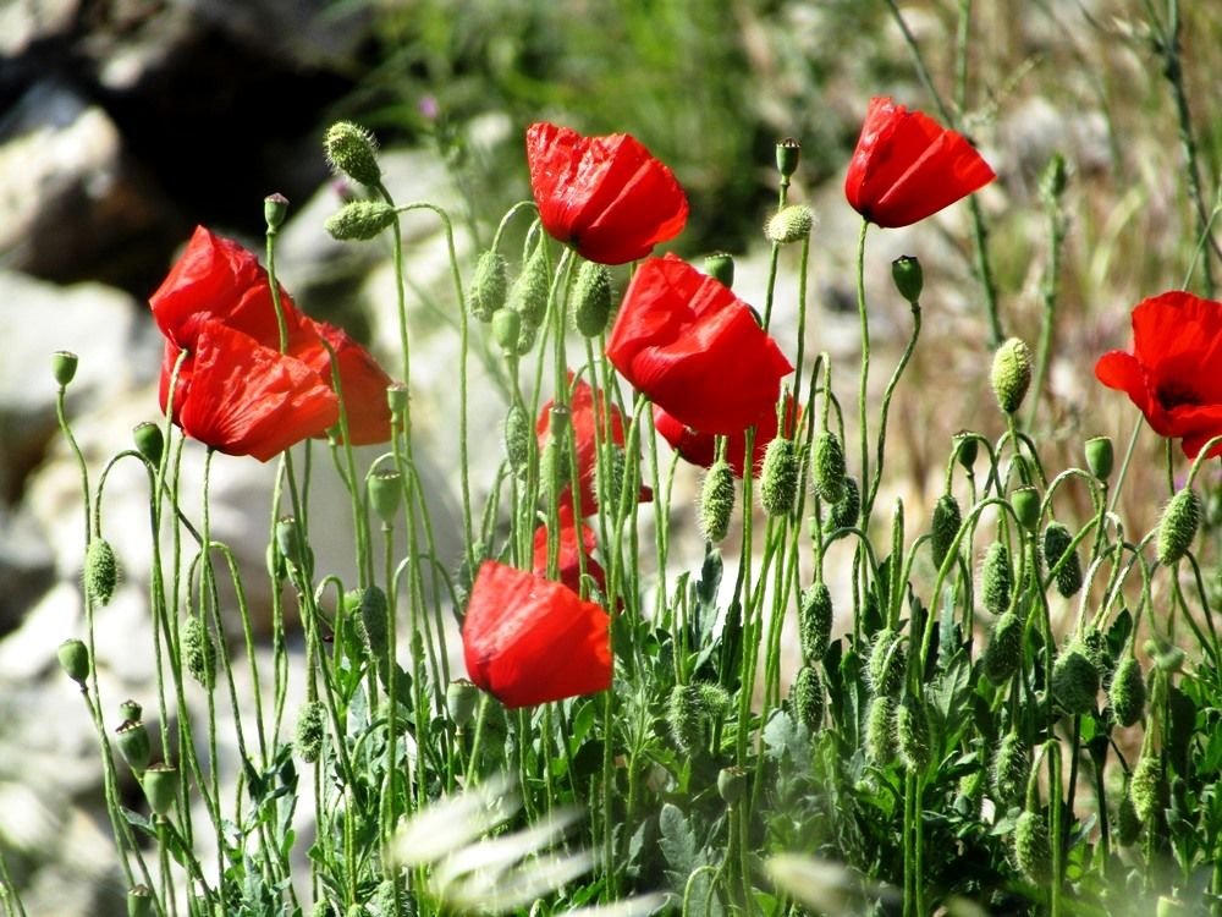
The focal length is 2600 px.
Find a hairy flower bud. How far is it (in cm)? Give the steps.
Pixel: (1178, 526)
Edge pixels: (1165, 565), (1192, 488)
Apparent size = sqrt((1192 - 1165)^2 + (565 - 488)^2) = 82 px
Physical size: about 2.0 cm
Depth = focal length * physical size / apparent size = 2600 * 2.0 / 82 = 63.4 cm
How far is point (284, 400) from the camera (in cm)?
63.4
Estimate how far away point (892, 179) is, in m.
0.67
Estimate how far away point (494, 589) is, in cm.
59.9
